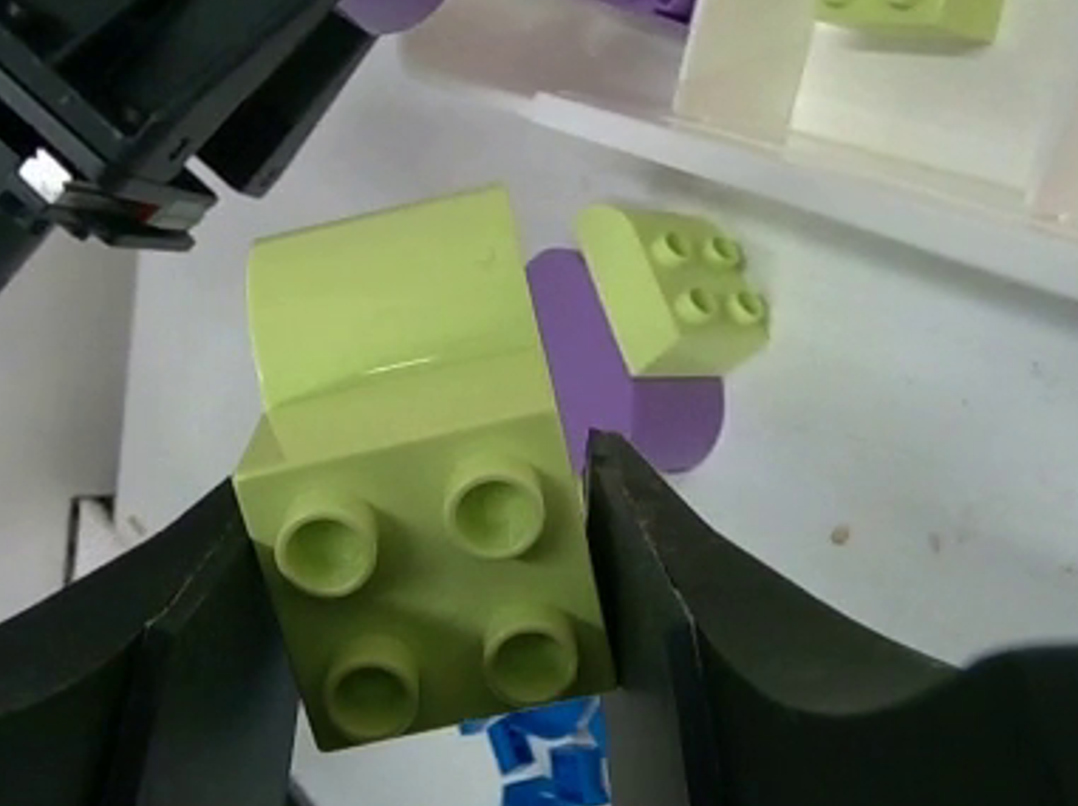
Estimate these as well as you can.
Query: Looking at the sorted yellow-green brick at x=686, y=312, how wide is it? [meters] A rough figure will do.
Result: about 0.04m
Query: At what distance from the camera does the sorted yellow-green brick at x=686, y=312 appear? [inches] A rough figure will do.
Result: about 10in
